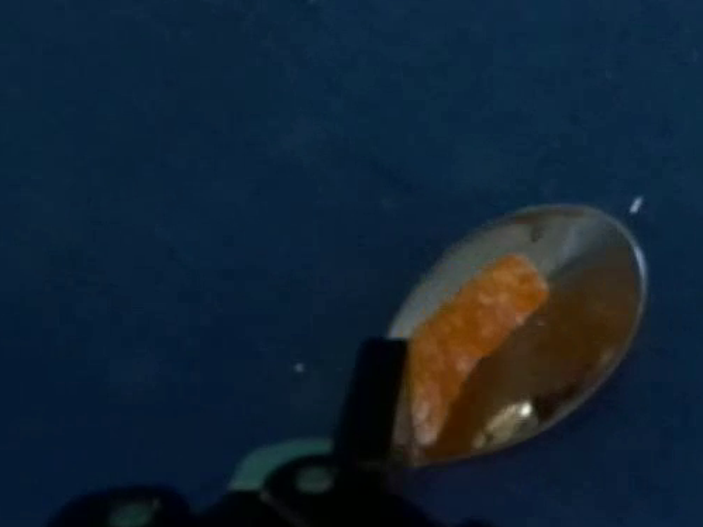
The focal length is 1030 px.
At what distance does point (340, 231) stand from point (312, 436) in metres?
0.037

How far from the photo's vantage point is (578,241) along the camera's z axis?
17.4 centimetres

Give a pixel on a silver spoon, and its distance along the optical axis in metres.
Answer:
(595,306), 0.173 metres

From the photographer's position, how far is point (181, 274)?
190 mm

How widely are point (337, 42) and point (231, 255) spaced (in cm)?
4.2

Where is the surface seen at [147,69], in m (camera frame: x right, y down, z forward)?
(-0.035, -0.034, 0.189)

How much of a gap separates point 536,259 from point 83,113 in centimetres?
8.4

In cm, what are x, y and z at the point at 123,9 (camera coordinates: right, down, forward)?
(-3.9, -4.5, 18.9)

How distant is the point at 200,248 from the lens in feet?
0.621

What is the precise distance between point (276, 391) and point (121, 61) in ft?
0.211

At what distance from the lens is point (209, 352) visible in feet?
0.624

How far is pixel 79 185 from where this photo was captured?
192 millimetres

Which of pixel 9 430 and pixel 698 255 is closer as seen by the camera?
pixel 698 255

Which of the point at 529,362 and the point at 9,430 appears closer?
the point at 529,362

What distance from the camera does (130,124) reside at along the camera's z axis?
19.0 centimetres

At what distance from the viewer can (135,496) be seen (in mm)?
112

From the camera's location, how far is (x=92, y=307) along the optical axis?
19.3 cm
